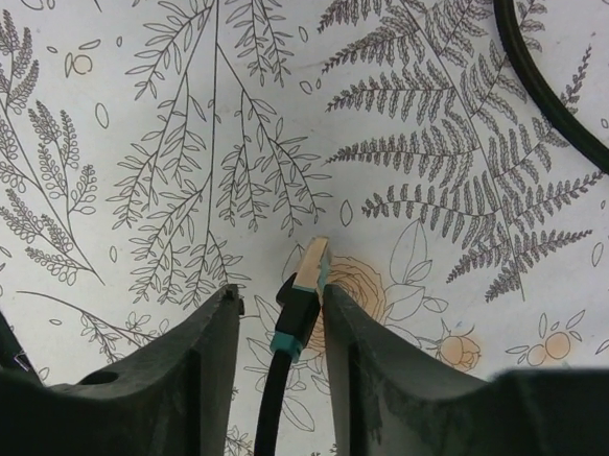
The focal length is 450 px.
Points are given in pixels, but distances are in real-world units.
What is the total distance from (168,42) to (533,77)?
12.6cm

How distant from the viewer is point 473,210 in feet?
0.572

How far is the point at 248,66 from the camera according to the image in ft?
0.493

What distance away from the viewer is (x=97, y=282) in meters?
0.157

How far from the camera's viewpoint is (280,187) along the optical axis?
16.1 cm

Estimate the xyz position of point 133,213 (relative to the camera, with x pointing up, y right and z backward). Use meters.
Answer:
(0.005, -0.060, -0.154)

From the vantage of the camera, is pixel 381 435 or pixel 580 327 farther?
pixel 580 327

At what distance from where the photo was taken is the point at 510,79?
16.6 cm

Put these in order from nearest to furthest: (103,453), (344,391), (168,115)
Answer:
(103,453), (344,391), (168,115)

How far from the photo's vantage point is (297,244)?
16.6 cm

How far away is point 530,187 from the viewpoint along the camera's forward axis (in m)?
0.176

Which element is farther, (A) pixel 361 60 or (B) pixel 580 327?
(B) pixel 580 327

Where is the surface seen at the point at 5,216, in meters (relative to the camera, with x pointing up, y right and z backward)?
(0.004, -0.101, -0.148)

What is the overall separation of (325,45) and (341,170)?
4.2 centimetres

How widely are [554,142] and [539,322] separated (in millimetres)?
73

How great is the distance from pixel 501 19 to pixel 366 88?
52mm

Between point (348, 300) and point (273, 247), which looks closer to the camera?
point (348, 300)

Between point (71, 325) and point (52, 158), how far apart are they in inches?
2.36

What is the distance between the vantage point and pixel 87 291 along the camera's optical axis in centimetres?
15.7

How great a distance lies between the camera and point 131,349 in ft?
0.539

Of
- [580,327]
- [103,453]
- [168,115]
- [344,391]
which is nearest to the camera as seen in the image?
[103,453]

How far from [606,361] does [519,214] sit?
8.2cm

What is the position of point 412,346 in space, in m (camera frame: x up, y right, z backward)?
(-0.024, 0.022, -0.093)
